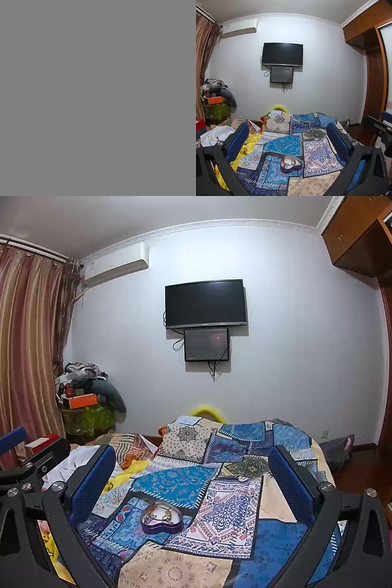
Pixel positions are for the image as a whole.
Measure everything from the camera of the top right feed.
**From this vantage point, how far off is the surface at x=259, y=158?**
About 38.2 centimetres.

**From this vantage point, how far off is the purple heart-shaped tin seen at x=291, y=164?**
About 33.3 centimetres.

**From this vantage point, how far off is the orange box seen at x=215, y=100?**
About 109.5 centimetres.

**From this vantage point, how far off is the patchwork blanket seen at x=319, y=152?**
About 40.0 centimetres.

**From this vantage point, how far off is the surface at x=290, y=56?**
About 154.1 centimetres.

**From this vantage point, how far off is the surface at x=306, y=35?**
About 157.0 centimetres.

